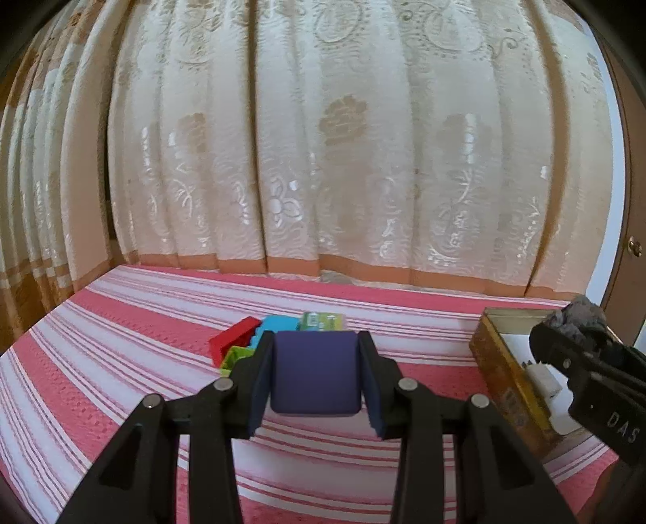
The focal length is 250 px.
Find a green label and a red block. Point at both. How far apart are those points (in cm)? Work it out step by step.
Green label: at (323, 321), depth ≈ 27.2 cm
Red block: at (234, 337), depth ≈ 22.9 cm
Gap in the image plane ≈ 8.9 cm
Depth gap = 27.2 - 22.9 = 4.3 cm
Distance = sqrt(gap in the image plane^2 + depth gap^2) = sqrt(8.9^2 + 4.3^2) = 9.9 cm
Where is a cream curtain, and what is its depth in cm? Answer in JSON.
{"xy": [323, 161], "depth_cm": 36.3}
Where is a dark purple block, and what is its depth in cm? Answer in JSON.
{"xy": [315, 375], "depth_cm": 10.0}
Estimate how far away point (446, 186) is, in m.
0.32
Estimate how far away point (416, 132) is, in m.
0.31
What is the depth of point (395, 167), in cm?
31.1
